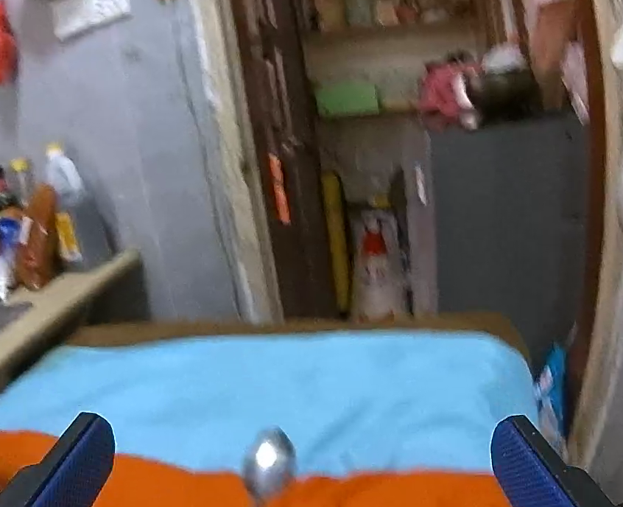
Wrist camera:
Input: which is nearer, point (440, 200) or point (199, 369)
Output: From the camera's viewpoint, the closer of point (440, 200) and point (199, 369) is point (199, 369).
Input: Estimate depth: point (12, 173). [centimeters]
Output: In this image, the depth of point (12, 173) is roughly 84.5 cm.
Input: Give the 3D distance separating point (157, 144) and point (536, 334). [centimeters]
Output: Measured point to point, point (157, 144) and point (536, 334) are 110.9 cm apart.
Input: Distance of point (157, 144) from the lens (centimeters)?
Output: The camera sees point (157, 144) at a depth of 78.7 cm.
